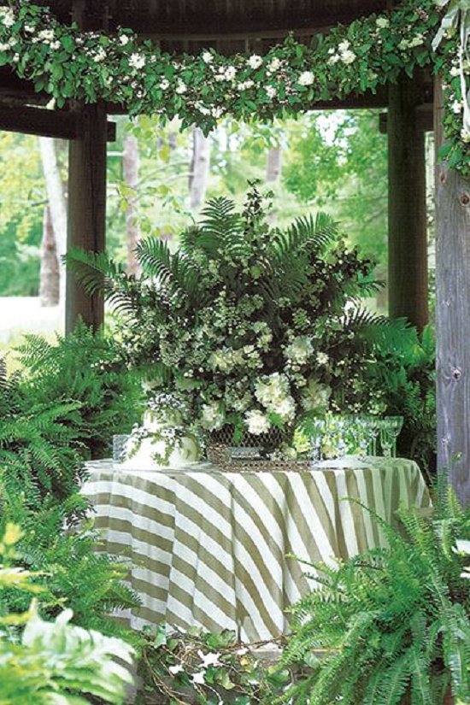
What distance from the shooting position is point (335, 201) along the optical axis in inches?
543

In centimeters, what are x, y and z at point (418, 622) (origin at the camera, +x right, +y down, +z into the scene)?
(42, 62, 279)

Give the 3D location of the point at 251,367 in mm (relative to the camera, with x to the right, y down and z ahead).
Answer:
(61, 53, 4453)

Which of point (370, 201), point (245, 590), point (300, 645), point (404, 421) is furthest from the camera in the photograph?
point (370, 201)

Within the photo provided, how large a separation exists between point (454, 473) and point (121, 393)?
82.7 inches

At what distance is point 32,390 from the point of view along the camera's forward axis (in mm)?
4750

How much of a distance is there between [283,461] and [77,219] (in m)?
2.81

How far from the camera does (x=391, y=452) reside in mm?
4707

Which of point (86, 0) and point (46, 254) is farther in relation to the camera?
point (46, 254)

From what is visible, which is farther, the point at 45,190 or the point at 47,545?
the point at 45,190

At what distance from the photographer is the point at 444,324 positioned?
391cm

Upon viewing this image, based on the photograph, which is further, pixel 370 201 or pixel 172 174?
pixel 172 174

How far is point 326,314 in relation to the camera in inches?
184

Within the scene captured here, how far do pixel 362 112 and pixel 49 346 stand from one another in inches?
333

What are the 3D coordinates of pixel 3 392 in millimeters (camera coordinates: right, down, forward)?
(-759, 132, 3969)

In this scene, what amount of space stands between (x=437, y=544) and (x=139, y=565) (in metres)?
1.02

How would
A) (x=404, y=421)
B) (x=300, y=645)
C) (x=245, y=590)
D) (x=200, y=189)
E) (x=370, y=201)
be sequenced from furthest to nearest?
(x=200, y=189) > (x=370, y=201) > (x=404, y=421) > (x=245, y=590) > (x=300, y=645)

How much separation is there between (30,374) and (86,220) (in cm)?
153

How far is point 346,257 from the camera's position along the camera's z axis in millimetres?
4730

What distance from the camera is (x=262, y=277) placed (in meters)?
4.63

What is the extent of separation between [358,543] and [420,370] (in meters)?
2.27

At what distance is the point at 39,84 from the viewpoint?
480 cm

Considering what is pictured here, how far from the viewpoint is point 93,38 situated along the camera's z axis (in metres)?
4.77
